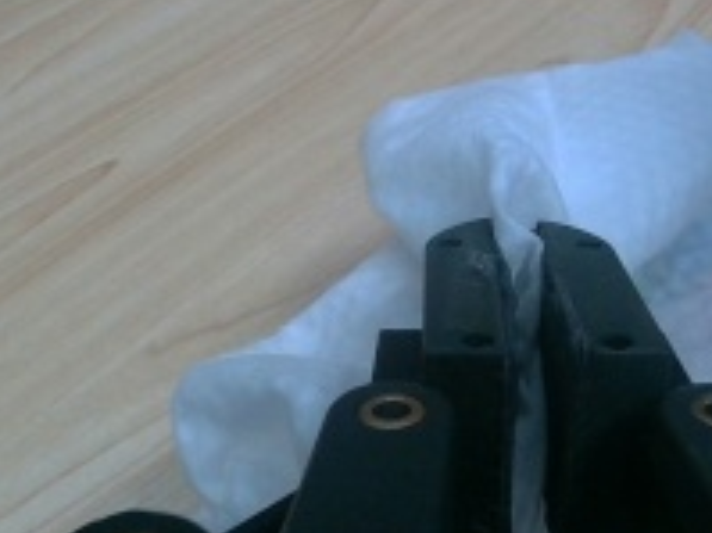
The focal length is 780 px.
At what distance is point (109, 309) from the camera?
0.631 feet

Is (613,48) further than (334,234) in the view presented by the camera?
Yes

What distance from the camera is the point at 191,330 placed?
18.7 centimetres

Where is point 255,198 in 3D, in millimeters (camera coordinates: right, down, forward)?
(-25, -18, 207)

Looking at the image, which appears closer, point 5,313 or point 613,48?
point 5,313

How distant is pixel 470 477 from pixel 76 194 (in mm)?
166

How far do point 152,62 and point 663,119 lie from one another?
0.17 metres

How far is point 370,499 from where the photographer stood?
6.1cm

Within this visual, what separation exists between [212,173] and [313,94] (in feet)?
0.12

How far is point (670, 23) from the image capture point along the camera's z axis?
0.23m

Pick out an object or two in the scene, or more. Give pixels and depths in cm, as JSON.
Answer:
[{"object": "white wet wipe", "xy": [645, 173], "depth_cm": 11.8}]

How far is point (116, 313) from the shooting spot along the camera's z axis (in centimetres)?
19.2

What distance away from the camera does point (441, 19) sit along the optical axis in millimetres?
240

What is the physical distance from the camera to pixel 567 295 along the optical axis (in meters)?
0.08

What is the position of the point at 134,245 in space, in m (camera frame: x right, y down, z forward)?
(-0.055, -0.005, 0.203)

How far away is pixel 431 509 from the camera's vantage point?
0.191 feet

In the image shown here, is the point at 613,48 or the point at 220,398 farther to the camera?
the point at 613,48

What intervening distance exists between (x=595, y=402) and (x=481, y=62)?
0.17 m
